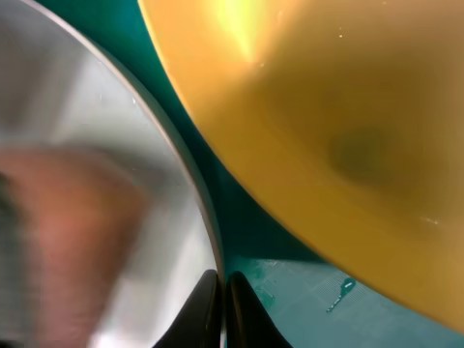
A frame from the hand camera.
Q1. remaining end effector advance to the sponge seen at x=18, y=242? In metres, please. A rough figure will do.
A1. 0.04 metres.

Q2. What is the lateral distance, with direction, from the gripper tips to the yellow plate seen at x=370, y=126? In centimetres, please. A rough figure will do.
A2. 4 centimetres to the right.

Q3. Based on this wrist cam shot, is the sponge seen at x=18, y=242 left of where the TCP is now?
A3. Yes.

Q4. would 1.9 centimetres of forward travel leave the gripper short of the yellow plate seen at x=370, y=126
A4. No.

